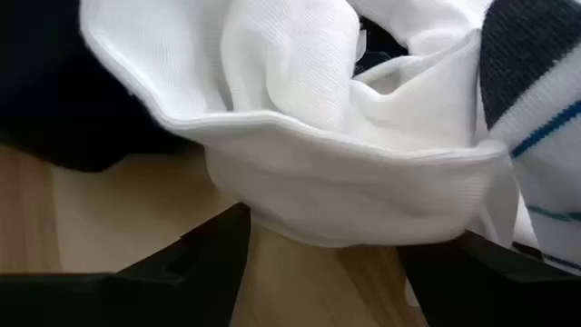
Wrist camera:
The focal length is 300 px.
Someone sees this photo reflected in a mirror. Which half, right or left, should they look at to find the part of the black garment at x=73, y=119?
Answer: right
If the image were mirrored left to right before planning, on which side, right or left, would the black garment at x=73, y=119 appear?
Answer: right
